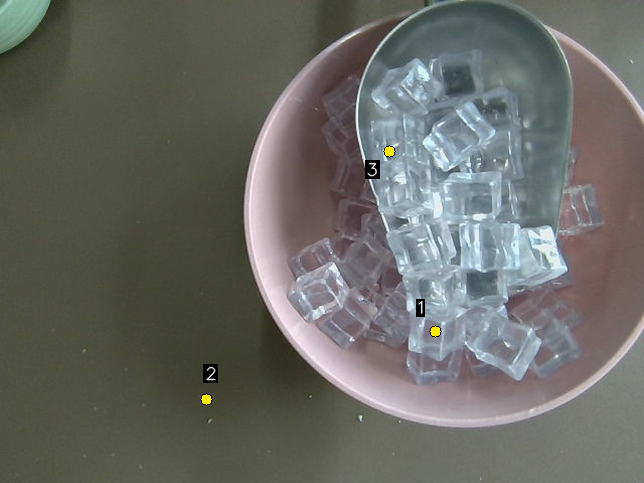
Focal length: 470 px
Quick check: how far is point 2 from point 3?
20.2 centimetres.
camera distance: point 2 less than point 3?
Nope.
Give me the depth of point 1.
23.1 centimetres.
